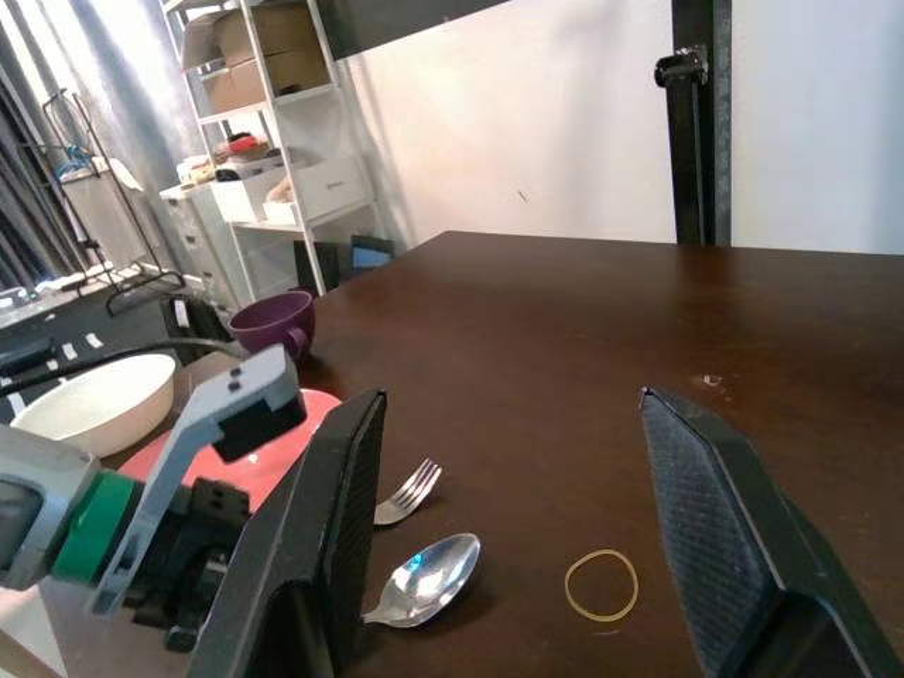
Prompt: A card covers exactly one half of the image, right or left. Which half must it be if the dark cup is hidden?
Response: left

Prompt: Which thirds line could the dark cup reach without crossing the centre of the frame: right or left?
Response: left

